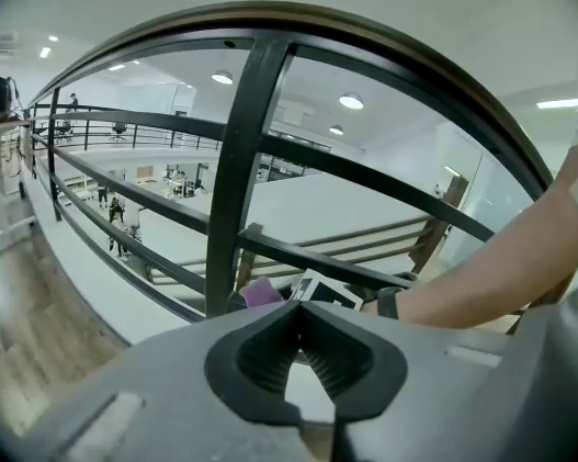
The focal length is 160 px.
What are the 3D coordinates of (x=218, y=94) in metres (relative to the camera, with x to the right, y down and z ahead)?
(-2.609, -4.891, 4.665)

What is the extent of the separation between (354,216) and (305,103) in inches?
223.37

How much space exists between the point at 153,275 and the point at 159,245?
864 millimetres

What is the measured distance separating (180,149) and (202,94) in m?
2.023

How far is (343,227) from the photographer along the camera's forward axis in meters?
1.738

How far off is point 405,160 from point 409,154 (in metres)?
0.172

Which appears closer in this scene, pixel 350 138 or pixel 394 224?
pixel 394 224

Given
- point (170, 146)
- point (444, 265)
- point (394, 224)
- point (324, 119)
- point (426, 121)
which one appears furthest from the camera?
point (324, 119)

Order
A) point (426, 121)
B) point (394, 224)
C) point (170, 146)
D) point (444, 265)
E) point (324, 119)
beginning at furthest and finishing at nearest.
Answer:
1. point (324, 119)
2. point (170, 146)
3. point (444, 265)
4. point (426, 121)
5. point (394, 224)

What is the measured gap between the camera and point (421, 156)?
225.4cm

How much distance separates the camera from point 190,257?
2.322m

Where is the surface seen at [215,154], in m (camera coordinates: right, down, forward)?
(-3.034, -3.108, 6.068)

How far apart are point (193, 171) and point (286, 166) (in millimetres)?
5035

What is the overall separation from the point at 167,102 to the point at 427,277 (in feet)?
26.256

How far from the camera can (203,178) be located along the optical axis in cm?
793.6

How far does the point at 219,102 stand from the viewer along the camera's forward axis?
4.954 metres

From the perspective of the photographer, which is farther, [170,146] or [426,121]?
[170,146]

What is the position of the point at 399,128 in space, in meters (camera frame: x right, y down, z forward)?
(2.508, -2.291, 2.906)

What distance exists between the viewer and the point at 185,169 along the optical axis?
7802mm

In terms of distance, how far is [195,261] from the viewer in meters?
2.307

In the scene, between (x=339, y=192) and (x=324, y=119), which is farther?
(x=324, y=119)

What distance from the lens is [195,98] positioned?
3.998 m

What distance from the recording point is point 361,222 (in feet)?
5.515
